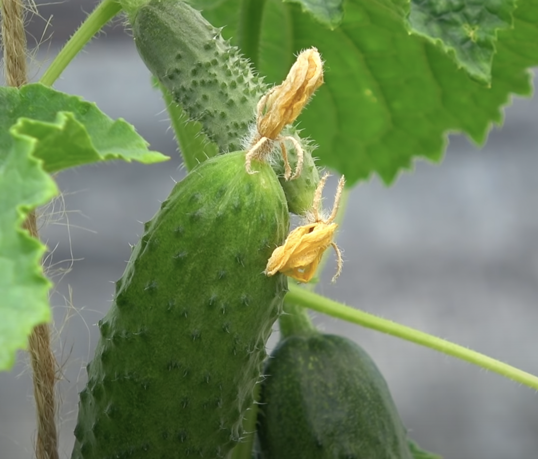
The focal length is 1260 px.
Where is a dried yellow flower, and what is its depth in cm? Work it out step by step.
Location: (285, 110)
Edge pixels: (250, 173), (314, 48)
Apparent span = √((314 − 250)² + (173 − 48)²) = 140 px
Real span ≈ 2.8 cm
Distance from the camera = focal length × real span ÷ apparent span = 1260 × 2.8 ÷ 140 = 25.2 cm
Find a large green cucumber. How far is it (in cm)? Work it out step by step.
Location: (187, 322)
Edge pixels: (134, 457), (243, 151)
Apparent span = √((243 − 134)² + (457 − 151)²) = 325 px
Real span ≈ 6.9 cm
Distance from the camera = focal length × real span ÷ apparent span = 1260 × 6.9 ÷ 325 = 26.8 cm
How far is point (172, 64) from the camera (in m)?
0.289
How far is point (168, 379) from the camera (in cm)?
26.9
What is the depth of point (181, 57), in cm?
28.9
